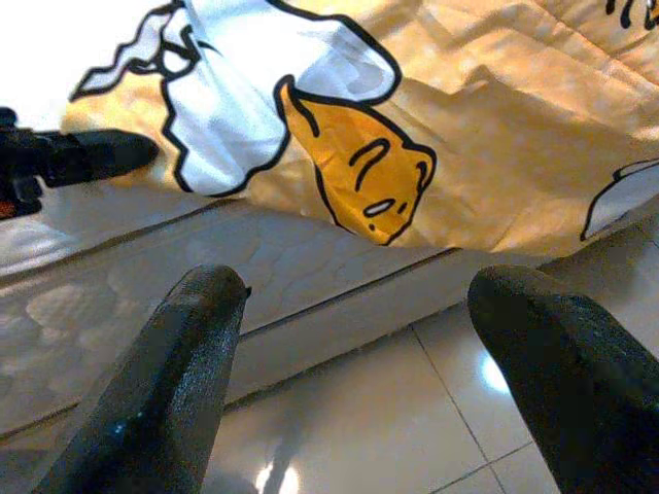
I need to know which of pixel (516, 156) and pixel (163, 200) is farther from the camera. Pixel (516, 156) is further away.
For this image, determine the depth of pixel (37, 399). 43.8cm from the camera.
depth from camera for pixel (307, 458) Around 68.9cm.
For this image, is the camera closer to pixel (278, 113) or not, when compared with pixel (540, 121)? Yes
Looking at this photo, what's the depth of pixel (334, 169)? Somewhere near 32.2cm.
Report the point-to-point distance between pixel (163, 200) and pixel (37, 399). Around 29.5cm.
